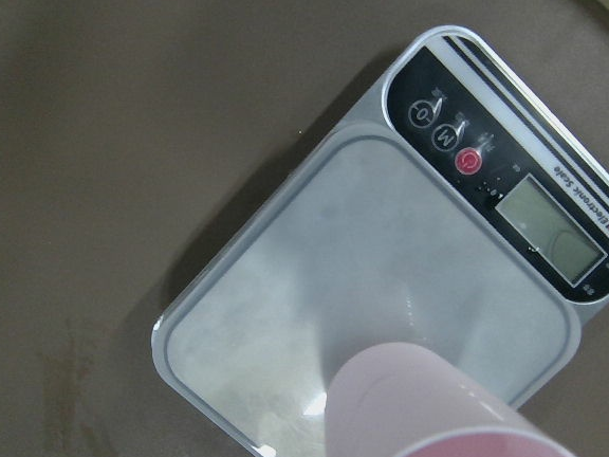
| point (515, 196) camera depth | 0.218 m |
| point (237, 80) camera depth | 0.228 m |
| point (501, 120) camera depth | 0.214 m |
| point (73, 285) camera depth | 0.243 m |
